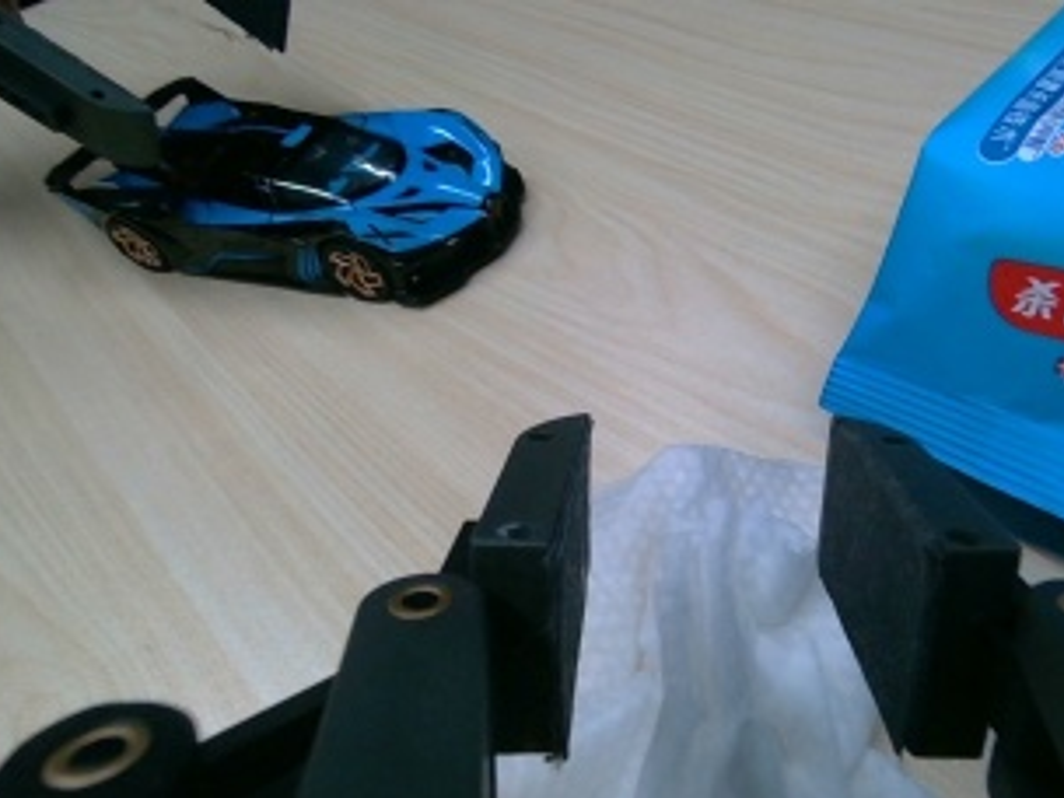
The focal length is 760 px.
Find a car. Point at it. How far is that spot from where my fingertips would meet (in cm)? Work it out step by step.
Where the fingertips would meet: pixel (692, 464), depth ≈ 11.2 cm
Car: pixel (358, 204), depth ≈ 22.2 cm
Forward = object depth - fingertip depth = 22.2 - 11.2 = 11.0 cm
Right of the fingertips ≈ -8.9 cm
Down from the fingertips ≈ -6.9 cm
Total distance = √(forward² + right² + down²) = √(11.0² + (-8.9)² + (-6.9)²) = 15.7 cm
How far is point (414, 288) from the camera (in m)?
0.218
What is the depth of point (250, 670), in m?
0.155
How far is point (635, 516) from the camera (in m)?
0.164
